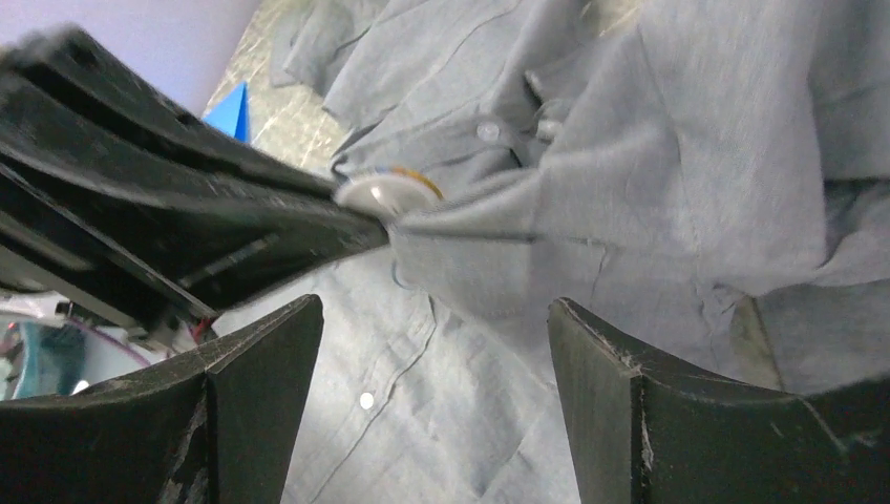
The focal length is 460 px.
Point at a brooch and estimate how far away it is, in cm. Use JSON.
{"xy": [386, 192], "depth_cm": 16.7}
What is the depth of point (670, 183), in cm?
15.8
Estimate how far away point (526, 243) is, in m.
0.162
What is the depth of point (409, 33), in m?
0.445
